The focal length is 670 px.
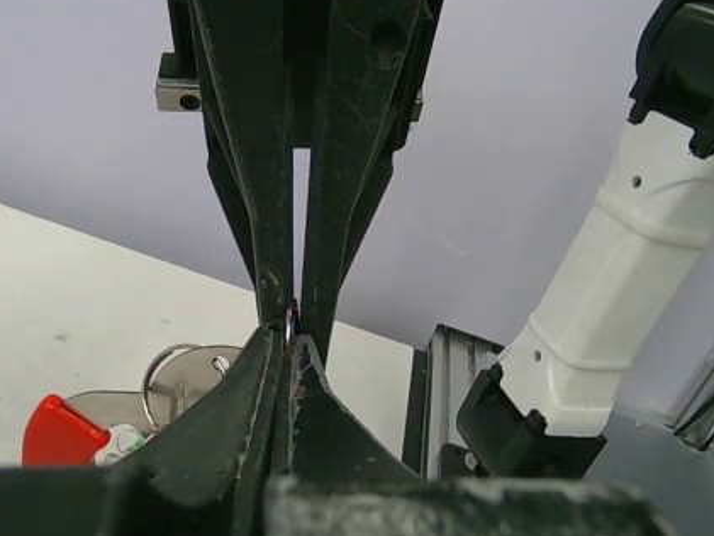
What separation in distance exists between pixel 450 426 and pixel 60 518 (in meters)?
0.63

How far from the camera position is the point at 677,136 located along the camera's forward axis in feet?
1.16

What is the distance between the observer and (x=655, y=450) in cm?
71.7

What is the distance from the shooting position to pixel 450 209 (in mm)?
727

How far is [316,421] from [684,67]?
0.34 m

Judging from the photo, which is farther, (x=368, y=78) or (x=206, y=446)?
(x=368, y=78)

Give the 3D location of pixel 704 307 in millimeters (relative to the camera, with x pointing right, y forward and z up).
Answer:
(361, 719, -42)

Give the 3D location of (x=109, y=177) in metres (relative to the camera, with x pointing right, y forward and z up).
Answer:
(-0.289, 0.759, 0.106)

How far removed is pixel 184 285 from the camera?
70.6cm

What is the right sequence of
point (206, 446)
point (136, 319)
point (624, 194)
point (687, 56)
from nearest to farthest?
point (206, 446)
point (687, 56)
point (624, 194)
point (136, 319)

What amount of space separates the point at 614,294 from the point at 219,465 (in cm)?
34.8

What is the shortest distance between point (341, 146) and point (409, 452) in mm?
487

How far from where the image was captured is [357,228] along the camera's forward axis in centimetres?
16.3

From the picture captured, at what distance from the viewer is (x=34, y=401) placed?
499 mm

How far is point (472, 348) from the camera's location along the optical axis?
2.554ft

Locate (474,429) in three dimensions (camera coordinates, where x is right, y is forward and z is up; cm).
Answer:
(8.0, 46.5, -11.1)

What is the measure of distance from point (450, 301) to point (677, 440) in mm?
285

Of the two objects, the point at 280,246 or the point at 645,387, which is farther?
the point at 645,387

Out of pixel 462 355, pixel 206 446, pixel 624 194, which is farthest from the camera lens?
pixel 462 355

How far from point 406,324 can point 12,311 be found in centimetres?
42.6

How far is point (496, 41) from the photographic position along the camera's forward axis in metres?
0.65

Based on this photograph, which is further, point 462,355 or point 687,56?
point 462,355

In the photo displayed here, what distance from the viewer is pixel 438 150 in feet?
2.30
